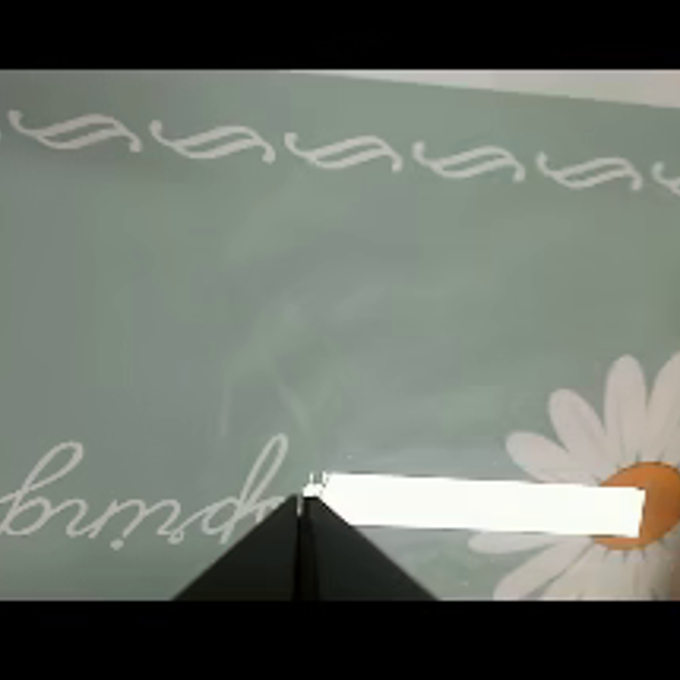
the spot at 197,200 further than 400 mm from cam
No.
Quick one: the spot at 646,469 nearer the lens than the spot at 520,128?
No.
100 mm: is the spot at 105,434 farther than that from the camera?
Yes.
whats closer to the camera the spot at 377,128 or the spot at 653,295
The spot at 377,128.
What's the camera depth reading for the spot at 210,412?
Approximately 240 mm.
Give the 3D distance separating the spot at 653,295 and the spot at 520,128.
Approximately 73 mm.
